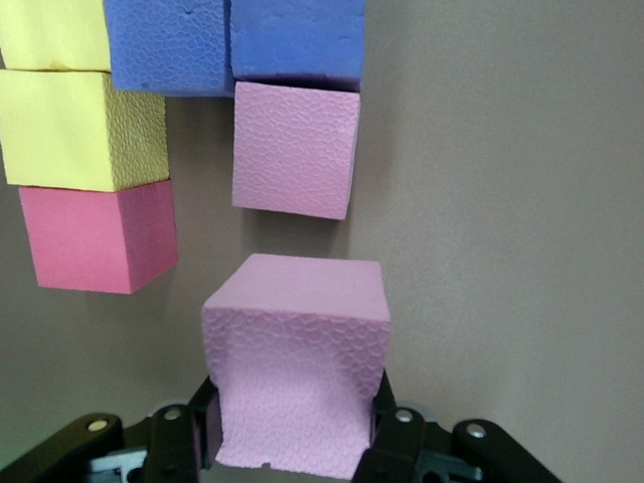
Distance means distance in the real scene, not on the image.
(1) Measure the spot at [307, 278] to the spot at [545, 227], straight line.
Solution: I'd say 175 mm.
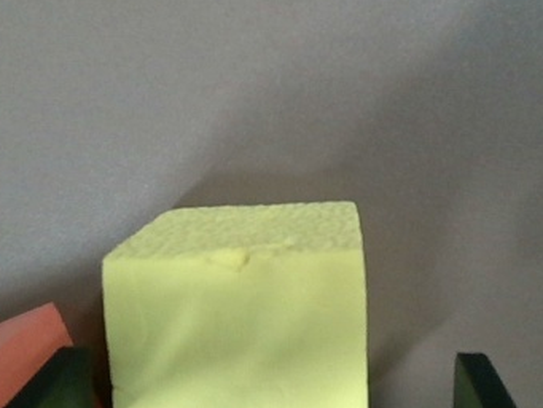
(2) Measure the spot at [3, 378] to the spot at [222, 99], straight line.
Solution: I'd say 97 mm.
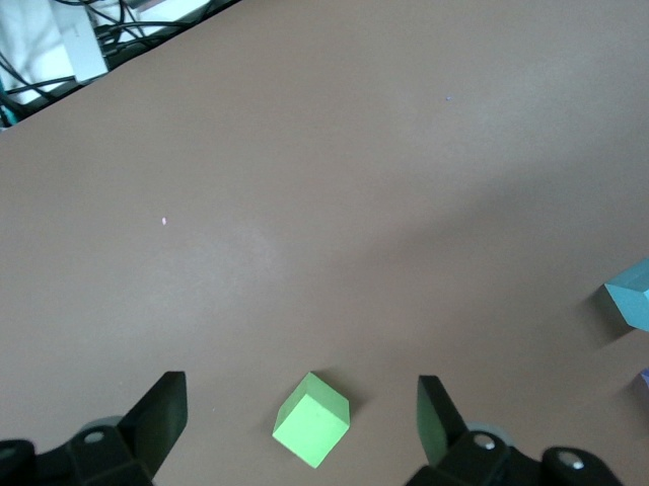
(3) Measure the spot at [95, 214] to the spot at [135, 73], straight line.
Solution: I'd say 173 mm.
